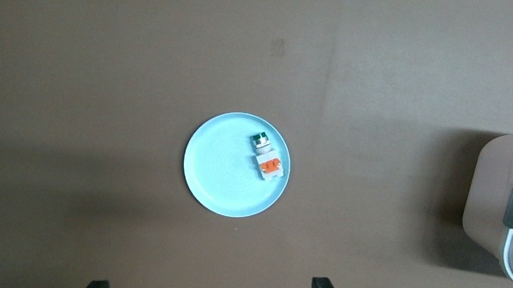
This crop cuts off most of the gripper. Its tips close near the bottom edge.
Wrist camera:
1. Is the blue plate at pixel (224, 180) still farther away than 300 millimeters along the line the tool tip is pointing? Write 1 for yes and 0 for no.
1
